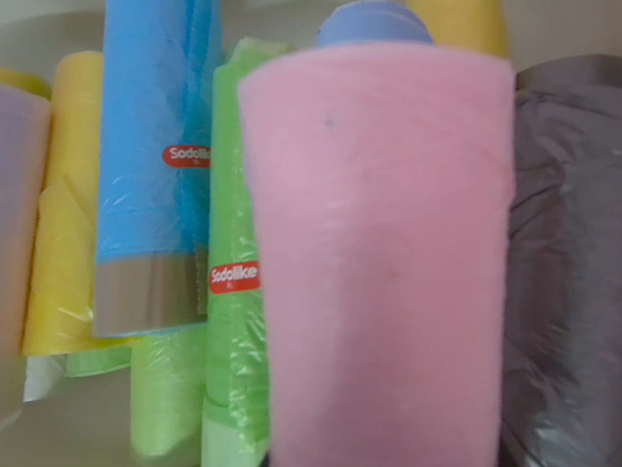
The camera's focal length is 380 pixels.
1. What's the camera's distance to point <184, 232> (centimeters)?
16.7
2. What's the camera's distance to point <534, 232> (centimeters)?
10.8
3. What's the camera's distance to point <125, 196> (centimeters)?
16.6
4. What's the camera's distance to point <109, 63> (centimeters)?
17.9
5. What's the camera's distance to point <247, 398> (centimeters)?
14.3
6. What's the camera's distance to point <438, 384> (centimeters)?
5.6
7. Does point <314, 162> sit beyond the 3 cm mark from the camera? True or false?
True.
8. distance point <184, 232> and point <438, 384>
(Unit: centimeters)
13.2
